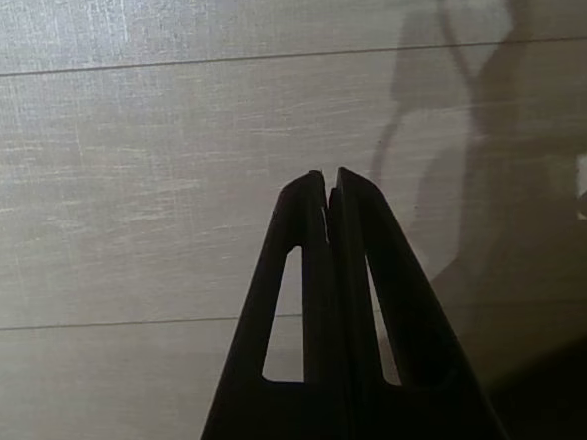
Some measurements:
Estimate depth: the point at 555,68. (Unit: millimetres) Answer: 433
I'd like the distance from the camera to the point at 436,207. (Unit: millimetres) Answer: 469
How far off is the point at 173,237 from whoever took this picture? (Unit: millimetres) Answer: 474
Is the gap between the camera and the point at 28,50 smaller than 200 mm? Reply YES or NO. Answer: NO
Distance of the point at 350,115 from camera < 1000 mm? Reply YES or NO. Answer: YES
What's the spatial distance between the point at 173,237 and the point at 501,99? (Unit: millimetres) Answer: 250
